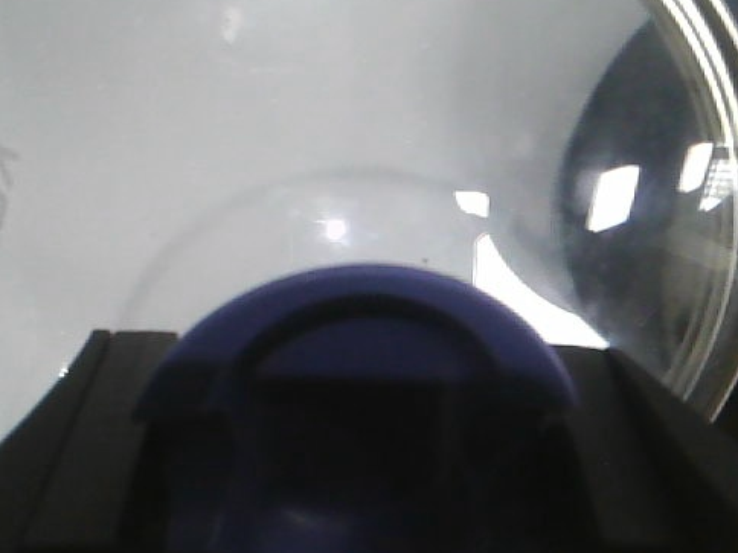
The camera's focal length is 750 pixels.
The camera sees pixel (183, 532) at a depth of 94 millimeters.
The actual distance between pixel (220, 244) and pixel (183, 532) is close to 166 millimeters.
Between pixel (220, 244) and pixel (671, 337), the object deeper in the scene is pixel (220, 244).
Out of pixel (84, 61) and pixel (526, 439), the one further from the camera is pixel (84, 61).
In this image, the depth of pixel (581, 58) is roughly 251 millimeters.
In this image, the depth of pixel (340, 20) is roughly 236 millimeters.
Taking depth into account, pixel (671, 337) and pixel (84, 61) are 186 millimeters apart.
